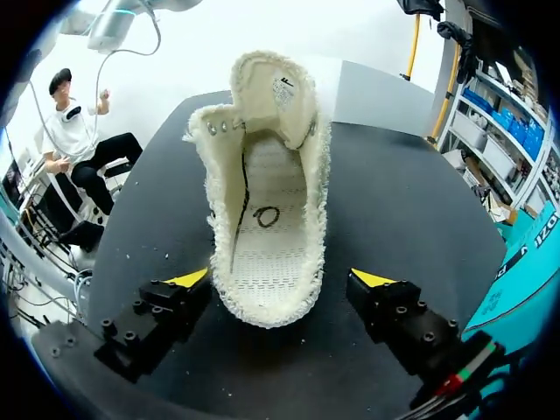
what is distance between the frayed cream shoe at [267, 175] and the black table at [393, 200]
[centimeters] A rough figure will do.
16 centimeters.
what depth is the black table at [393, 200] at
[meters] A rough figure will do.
0.20 meters.
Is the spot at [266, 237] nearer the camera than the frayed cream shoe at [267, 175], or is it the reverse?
The spot at [266, 237].
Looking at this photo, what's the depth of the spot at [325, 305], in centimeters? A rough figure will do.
12 centimeters.
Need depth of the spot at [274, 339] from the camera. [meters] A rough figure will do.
0.11 meters.
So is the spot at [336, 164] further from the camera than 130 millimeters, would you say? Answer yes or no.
Yes.
